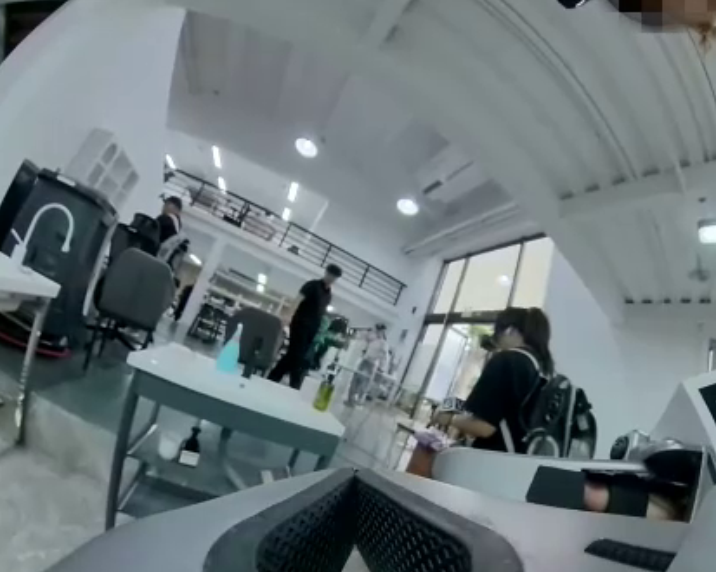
1. How far apart, point to point, are the spot at pixel (411, 227) and the spot at pixel (335, 177), in metres?
About 2.54 m
2. Report the point-to-point distance between the spot at pixel (136, 444) and the spot at pixel (181, 188). [metres]
About 7.45 m
3. When you look at this photo, can you tell me which of the two, the spot at pixel (297, 201) or the spot at pixel (136, 444), is positioned farther away from the camera that took it?
The spot at pixel (297, 201)
4. Give me the range from the camera to the spot at pixel (411, 227). [metres]
About 7.67 m
5. From this vantage point, how far off is the spot at pixel (259, 111), in metres?
About 5.79 m
6. Can you tell how far the spot at pixel (406, 210) is from the camera, in metres?
About 6.65 m
7. Camera-to-spot at pixel (335, 177) range, in metres?
About 6.97 m
